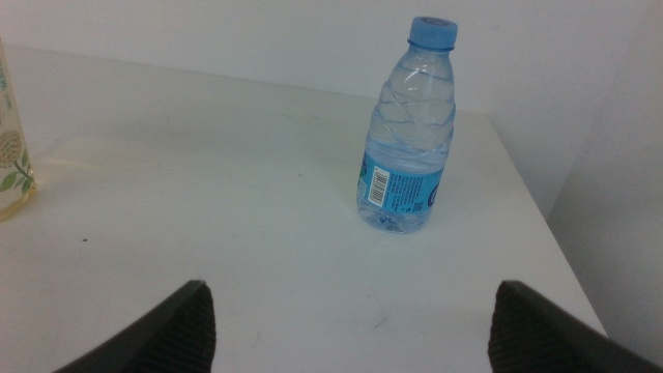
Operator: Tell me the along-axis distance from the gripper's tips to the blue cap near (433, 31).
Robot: 222 millimeters.
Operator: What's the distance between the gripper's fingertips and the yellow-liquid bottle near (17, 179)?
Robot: 332 millimeters.
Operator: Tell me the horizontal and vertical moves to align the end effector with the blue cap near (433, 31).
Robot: Right by 59 millimeters; up by 59 millimeters.
